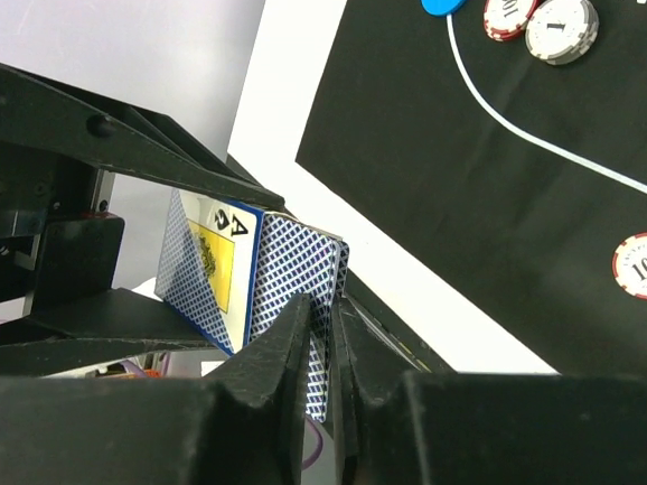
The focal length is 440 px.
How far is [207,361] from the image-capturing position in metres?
0.679

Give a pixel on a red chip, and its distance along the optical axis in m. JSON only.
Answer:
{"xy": [513, 8], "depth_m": 0.311}

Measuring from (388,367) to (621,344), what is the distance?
0.256m

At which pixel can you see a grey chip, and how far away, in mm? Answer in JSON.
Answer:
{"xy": [562, 28], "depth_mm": 279}

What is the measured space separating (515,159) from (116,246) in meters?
0.271

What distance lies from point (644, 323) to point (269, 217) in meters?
0.241

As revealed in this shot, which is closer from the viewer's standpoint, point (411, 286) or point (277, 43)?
point (411, 286)

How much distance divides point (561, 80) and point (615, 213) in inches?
3.84

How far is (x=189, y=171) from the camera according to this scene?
17.7 centimetres

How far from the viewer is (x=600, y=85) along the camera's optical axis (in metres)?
0.277

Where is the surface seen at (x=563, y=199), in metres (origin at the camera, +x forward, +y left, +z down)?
(0.295, -0.163, -0.029)

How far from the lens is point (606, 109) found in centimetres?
27.5

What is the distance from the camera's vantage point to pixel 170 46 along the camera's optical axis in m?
0.586

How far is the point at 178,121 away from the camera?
65.0 cm

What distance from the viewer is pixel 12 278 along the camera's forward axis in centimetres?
18.5

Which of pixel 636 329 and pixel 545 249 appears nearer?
pixel 636 329

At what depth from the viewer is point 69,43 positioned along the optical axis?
0.523 meters

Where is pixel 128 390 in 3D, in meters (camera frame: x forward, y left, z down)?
(0.033, 0.015, 0.011)
